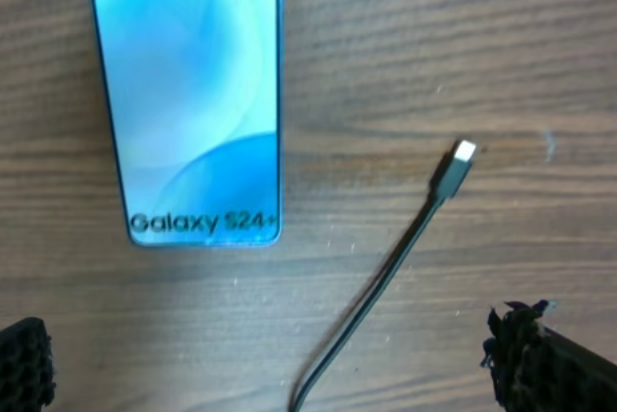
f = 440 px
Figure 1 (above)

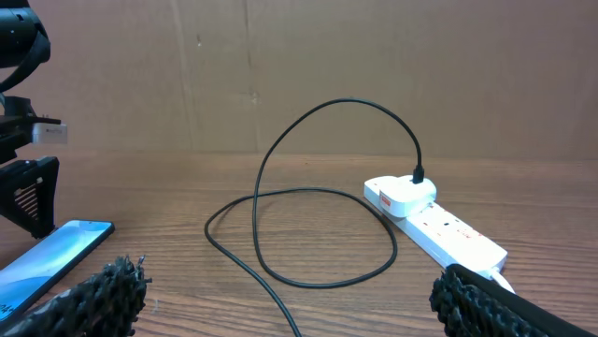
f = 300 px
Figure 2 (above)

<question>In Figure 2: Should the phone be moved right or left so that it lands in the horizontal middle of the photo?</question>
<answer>Right</answer>
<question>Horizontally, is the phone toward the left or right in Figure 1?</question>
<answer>Left</answer>
